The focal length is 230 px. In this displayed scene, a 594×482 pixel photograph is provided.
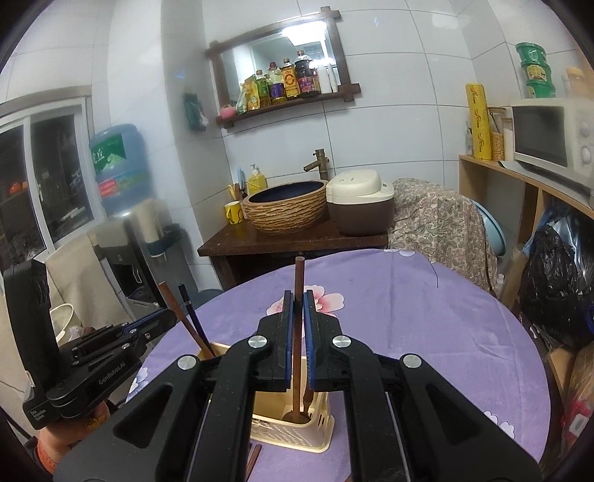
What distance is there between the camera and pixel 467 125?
830 millimetres

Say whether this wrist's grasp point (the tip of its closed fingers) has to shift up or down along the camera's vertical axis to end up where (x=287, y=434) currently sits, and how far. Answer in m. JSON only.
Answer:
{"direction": "down", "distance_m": 0.152}

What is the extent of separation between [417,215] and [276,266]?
750 millimetres

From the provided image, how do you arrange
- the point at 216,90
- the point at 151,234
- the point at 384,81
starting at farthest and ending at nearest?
the point at 216,90
the point at 384,81
the point at 151,234

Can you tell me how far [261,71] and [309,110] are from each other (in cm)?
32.9

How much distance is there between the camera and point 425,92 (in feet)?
2.72

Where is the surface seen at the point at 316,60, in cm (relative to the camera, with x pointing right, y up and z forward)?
(8.9, 87.5, 86.0)

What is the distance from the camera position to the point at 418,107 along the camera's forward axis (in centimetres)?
87.6

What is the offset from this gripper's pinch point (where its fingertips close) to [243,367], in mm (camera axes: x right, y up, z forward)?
(-19, -5, -64)

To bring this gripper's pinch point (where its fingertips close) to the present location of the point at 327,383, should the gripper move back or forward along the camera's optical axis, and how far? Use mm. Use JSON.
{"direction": "back", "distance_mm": 65}

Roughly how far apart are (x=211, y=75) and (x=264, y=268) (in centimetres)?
117.7

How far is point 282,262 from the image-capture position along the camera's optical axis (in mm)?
1221

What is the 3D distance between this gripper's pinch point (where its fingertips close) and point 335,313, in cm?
34.0

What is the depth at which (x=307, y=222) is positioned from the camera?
86.8cm

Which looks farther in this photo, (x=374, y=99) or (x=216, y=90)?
(x=216, y=90)

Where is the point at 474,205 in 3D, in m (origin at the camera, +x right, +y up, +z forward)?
(0.624, 0.120, 0.625)

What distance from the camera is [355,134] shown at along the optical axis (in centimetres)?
102.2

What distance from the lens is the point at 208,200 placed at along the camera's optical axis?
104.9cm

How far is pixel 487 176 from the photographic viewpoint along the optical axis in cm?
88.3

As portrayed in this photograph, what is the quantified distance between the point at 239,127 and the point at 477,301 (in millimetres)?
1281

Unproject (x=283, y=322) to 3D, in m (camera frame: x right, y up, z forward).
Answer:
(-0.006, -0.035, 0.091)

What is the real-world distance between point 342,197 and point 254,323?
45.4cm

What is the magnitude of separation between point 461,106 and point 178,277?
1695 millimetres

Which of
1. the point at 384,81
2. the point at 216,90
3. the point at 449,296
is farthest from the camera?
the point at 216,90

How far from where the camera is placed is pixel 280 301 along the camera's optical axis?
510 millimetres

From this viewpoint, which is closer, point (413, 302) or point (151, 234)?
point (413, 302)

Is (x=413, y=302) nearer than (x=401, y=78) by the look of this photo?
Yes
